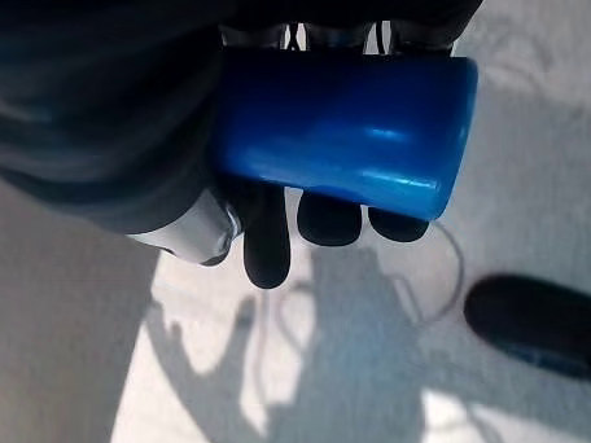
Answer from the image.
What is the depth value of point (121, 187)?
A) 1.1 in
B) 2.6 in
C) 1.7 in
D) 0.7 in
B
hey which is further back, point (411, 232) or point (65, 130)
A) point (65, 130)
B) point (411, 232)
B
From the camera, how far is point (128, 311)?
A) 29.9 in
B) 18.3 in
B
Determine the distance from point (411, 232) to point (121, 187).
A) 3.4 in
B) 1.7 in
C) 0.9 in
A
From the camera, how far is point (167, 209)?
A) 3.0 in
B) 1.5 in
A
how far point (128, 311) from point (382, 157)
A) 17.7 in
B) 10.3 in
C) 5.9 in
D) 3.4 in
A
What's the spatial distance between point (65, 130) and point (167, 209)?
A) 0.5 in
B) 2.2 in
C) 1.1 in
C
